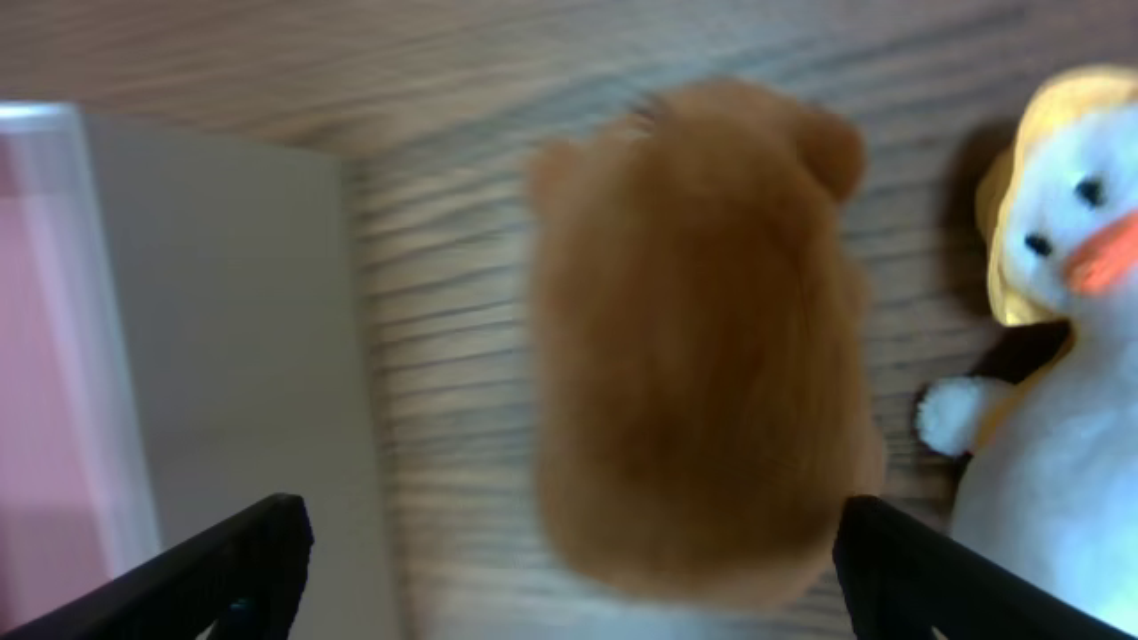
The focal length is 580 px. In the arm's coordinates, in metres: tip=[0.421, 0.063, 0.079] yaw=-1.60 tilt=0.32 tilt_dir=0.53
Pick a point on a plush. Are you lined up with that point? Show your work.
Plush: at (1044, 512)
Where the gripper would land: (614, 387)
Error right in the image: about 0.090 m
Error up in the image: about -0.005 m
Image right, in the arm's axes = (cos(yaw), sin(yaw)) = (cos(-1.60), sin(-1.60)) = (-0.029, -1.000)
Image up, in the arm's axes = (-sin(yaw), cos(yaw)) = (1.000, -0.029)
Move = error right * image right + error up * image up = 0.090 * (-0.029, -1.000) + (-0.005) * (1.000, -0.029) = (-0.008, -0.090) m
New position = tip + move = (0.421, 0.063) + (-0.008, -0.090) = (0.413, -0.027) m
Length of the move = sqrt((-0.008)^2 + (-0.090)^2) = 0.090 m
Lined up (within 0.02 m)? 0.090 >= 0.02, so no
